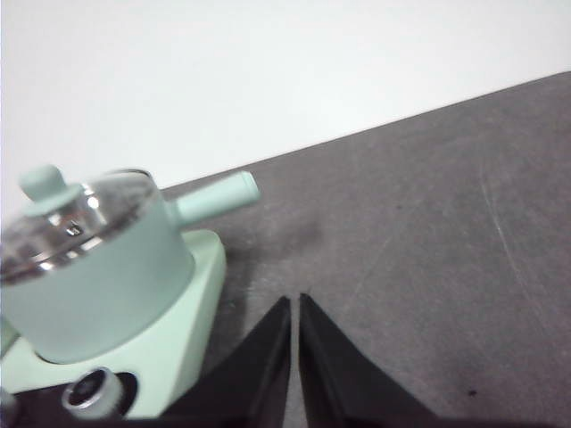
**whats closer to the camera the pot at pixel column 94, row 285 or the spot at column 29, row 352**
It looks like the pot at pixel column 94, row 285 is nearer.

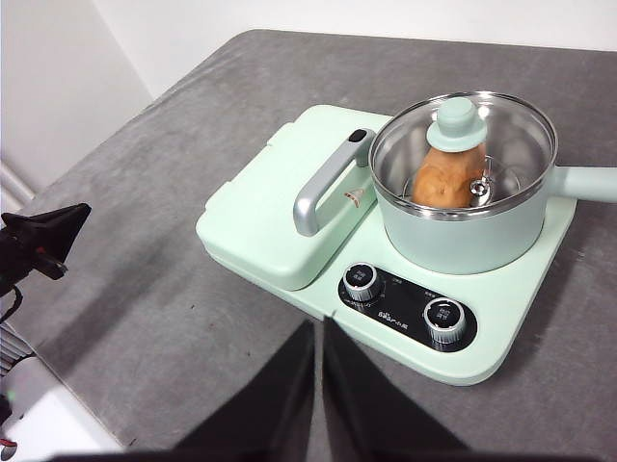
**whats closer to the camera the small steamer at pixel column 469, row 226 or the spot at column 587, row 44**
It looks like the small steamer at pixel column 469, row 226 is nearer.

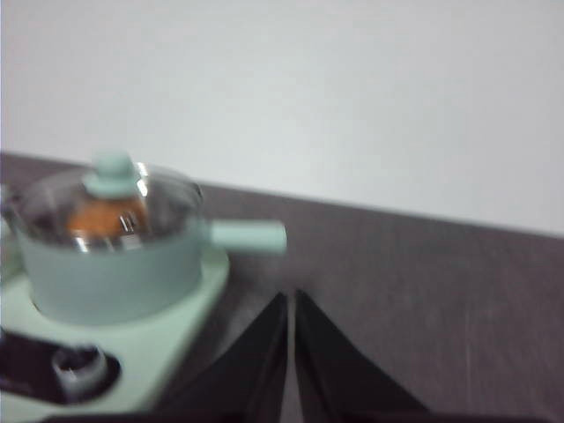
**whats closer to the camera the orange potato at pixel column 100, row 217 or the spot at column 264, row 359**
It looks like the spot at column 264, row 359 is nearer.

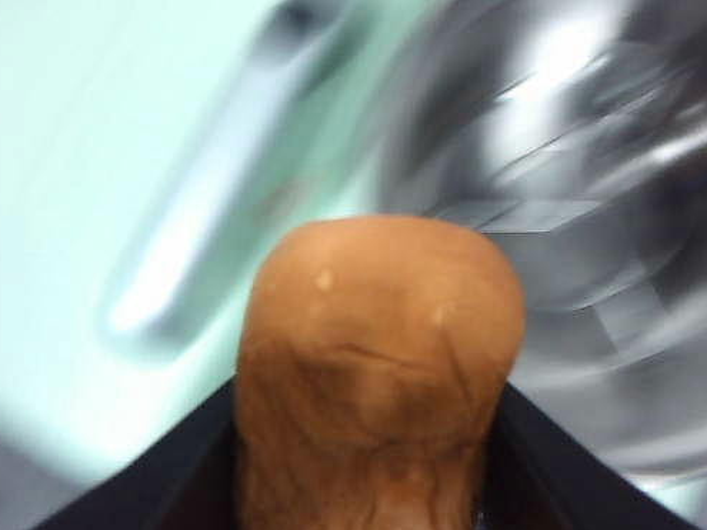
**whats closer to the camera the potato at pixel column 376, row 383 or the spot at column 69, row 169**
It looks like the potato at pixel column 376, row 383 is nearer.

